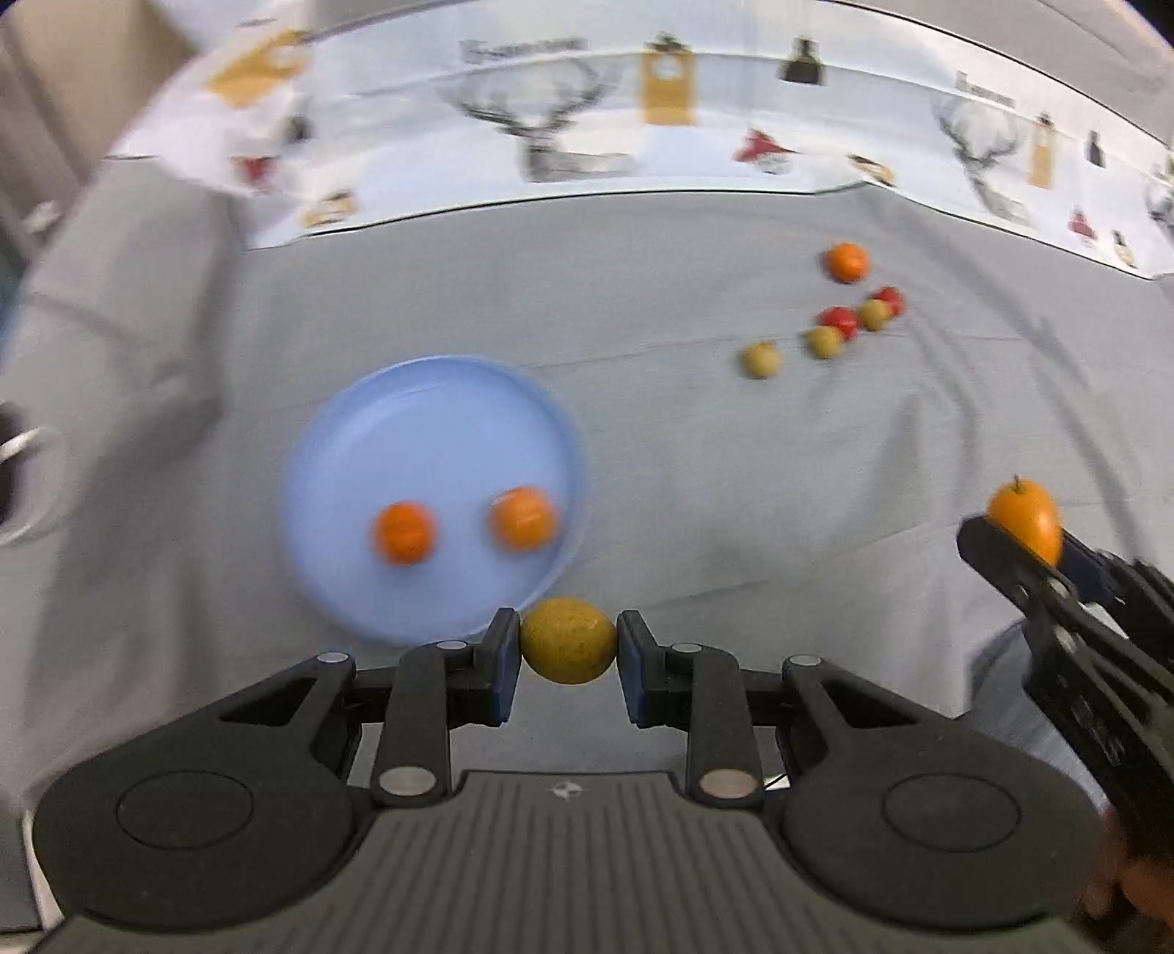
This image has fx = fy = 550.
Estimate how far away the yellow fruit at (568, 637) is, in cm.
13.8
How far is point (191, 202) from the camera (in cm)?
32.3
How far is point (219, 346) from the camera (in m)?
0.37
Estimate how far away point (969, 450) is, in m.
0.36
